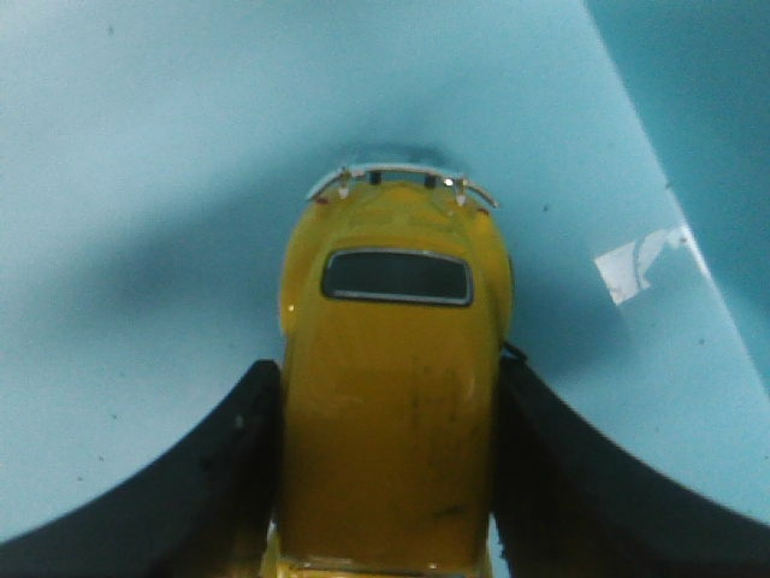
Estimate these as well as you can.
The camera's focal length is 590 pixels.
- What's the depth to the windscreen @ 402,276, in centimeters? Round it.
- 11 centimeters
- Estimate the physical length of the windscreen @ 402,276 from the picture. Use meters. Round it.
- 0.03 meters
